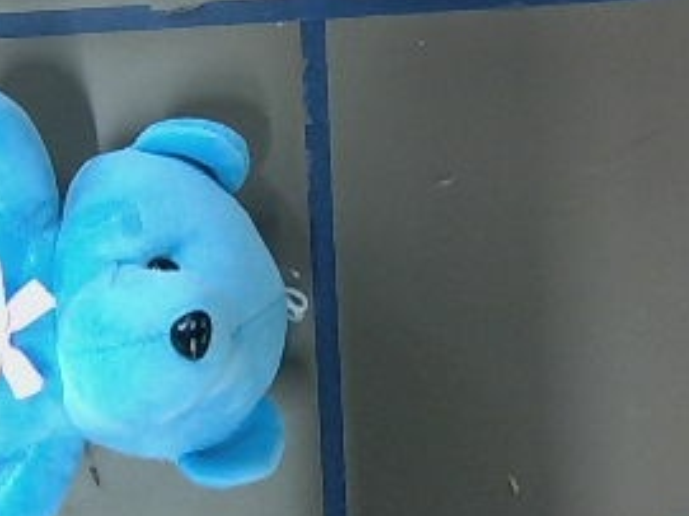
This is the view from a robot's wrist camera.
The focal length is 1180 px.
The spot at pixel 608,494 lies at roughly 50 cm from the camera.
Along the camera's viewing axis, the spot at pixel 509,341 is 49 cm out.
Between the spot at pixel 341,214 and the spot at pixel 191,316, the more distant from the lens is the spot at pixel 341,214.
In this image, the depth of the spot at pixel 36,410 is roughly 42 cm.
